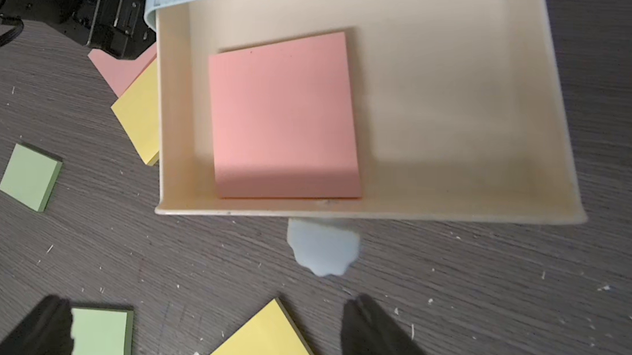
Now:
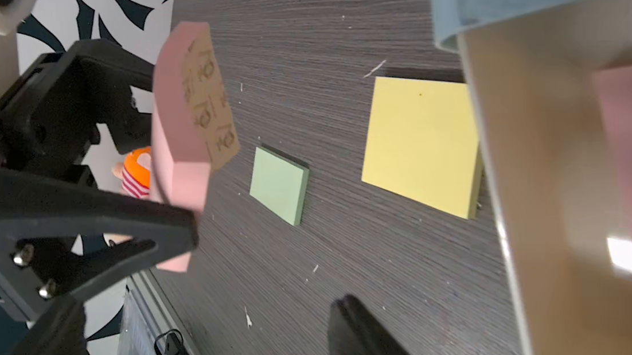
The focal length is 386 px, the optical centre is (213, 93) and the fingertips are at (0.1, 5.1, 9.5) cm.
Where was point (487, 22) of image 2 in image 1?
[164, 6]
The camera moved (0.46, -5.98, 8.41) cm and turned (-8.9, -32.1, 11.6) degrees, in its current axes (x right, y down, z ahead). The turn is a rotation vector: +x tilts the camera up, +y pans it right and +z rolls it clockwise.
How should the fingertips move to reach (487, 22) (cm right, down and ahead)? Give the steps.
In image 1: (164, 6)
Lens distortion: small
Corrected for the turn = (164, 6) rotated by (8.9, 32.1, -11.6) degrees = (367, -82)
Shift in x = 367 − 487 = -120 px
Pixels from centre = 367 − 213 = 154 px
Depth = (focal length × move right − pixels from centre × move ahead) ÷ shift = (386 × 0.46 − 154 × 8.41) ÷ (-120) = (177.56 − 1295.14) ÷ (-120) = -1117.58 ÷ (-120) = 9.3 cm
Right of the camera = (x − centre x) × depth ÷ focal length = (487 − 213) × 9.3 ÷ 386 = 6.6 cm
Down from the camera = (y − centre y) × depth ÷ focal length = (22 − 93) × 9.3 ÷ 386 = -1.7 cm
From the fingertips = (right, down, depth) − fingertips = (6.6, -1.7, 9.3) − (0.1, 5.1, 9.5) = (6.5, -6.8, -0.2) cm
If I closed now, would that point be between the fingertips? no
